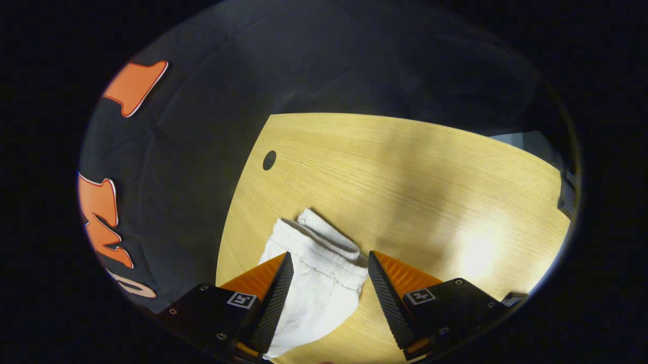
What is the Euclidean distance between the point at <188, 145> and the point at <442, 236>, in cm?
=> 50.8
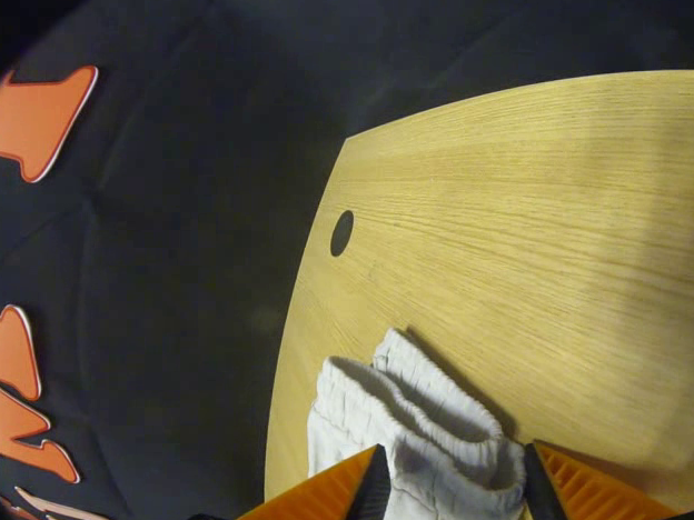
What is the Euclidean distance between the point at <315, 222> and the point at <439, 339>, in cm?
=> 30.6
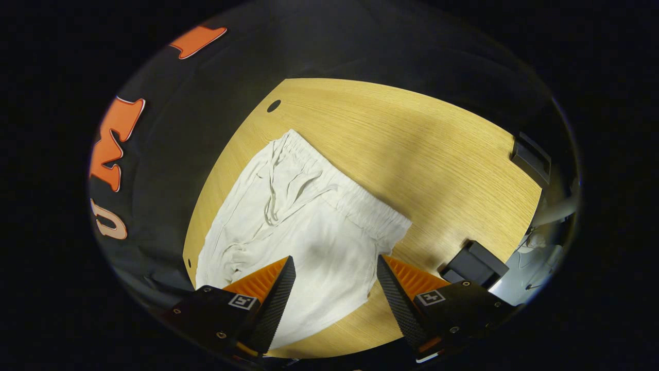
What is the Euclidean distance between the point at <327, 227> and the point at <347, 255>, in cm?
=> 4.8
